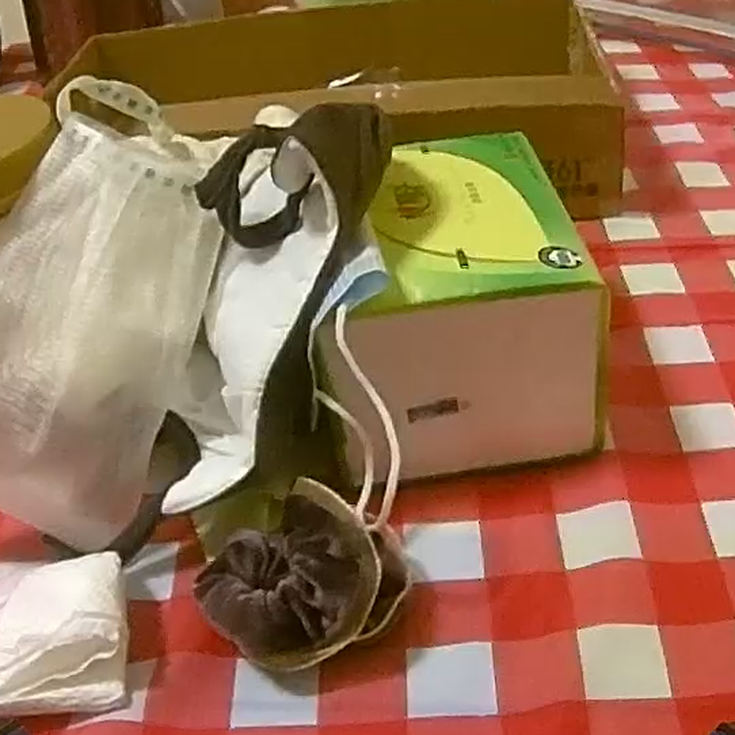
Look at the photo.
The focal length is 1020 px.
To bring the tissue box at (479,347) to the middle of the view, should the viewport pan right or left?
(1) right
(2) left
(1) right
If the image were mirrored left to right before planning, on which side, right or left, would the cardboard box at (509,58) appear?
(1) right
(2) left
(2) left
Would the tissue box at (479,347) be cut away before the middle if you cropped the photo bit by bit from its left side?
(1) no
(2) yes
(1) no
